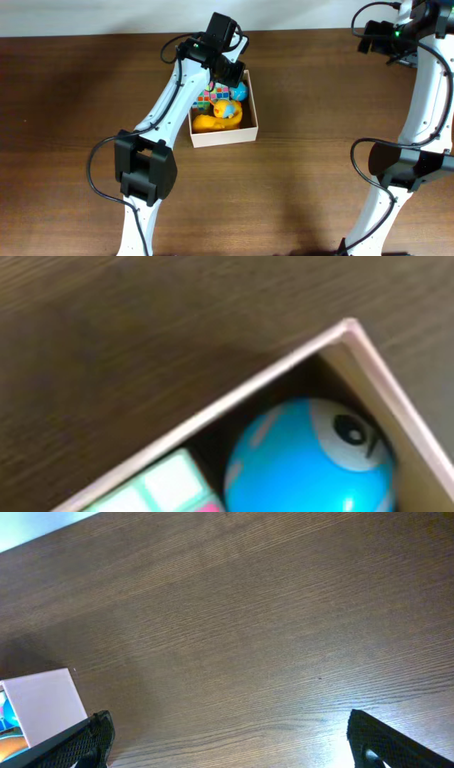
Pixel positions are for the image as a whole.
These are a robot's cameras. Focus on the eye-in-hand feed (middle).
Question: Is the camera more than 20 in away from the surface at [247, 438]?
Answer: nope

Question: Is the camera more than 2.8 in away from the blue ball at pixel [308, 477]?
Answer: yep

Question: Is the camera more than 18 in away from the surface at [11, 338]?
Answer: nope

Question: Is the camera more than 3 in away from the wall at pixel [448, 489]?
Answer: yep

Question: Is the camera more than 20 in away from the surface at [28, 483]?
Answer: nope

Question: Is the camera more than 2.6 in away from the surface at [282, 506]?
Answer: yep

